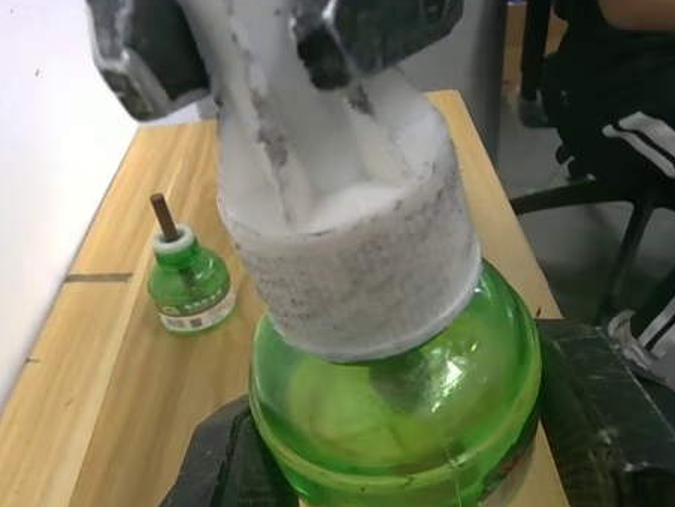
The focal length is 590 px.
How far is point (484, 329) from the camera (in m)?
0.08
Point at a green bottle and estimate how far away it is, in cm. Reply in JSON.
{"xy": [405, 449], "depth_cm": 7.4}
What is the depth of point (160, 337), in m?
0.33
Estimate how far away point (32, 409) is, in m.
0.29
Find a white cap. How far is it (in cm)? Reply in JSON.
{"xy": [342, 202], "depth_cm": 5.8}
